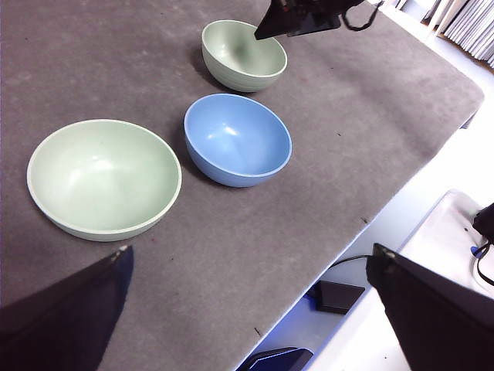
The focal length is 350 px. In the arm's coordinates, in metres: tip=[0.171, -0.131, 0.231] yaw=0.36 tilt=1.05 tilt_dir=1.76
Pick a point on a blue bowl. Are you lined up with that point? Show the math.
Blue bowl: pixel (239, 142)
Where the gripper would land if it went straight down: below the image
Offset right in the image ≈ 0.044 m
Offset up in the image ≈ 0.287 m
Image right, in the arm's axes = (cos(yaw), sin(yaw)) = (cos(0.36), sin(0.36)) = (0.936, 0.352)
Image up, in the arm's axes = (-sin(yaw), cos(yaw)) = (-0.352, 0.936)
Move = offset right × image right + offset up × image up = 0.044 × (0.936, 0.352) + 0.287 × (-0.352, 0.936) = (-0.060, 0.284) m
New position = tip + move = (0.171, -0.131) + (-0.060, 0.284) = (0.111, 0.153) m
Length of the move = √((-0.060)² + 0.284²) = 0.290 m
Lined up (within 0.02 m)? 0.290 ≥ 0.02, so no
